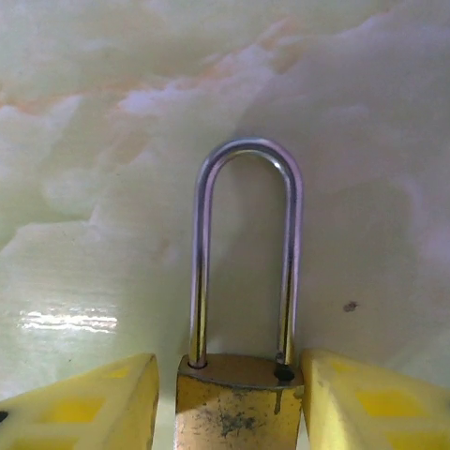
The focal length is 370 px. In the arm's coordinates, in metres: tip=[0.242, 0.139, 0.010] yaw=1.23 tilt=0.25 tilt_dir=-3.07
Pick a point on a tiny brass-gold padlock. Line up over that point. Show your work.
Tiny brass-gold padlock: pixel (238, 414)
Spot straight below the gripper: (229, 368)
Offset right in the image: about 0.003 m
Offset up in the image: about -0.005 m
Image right, in the arm's axes = (cos(yaw), sin(yaw)) = (cos(1.23), sin(1.23)) = (0.334, 0.942)
Image up, in the arm's axes = (-sin(yaw), cos(yaw)) = (-0.942, 0.334)
Move = offset right * image right + offset up * image up = 0.003 * (0.334, 0.942) + (-0.005) * (-0.942, 0.334) = (0.006, 0.001) m
New position = tip + move = (0.242, 0.139) + (0.006, 0.001) = (0.248, 0.140) m
Length of the move = sqrt(0.006^2 + 0.001^2) = 0.006 m
Lined up before moving (within 0.02 m)? 0.006 < 0.02, so yes
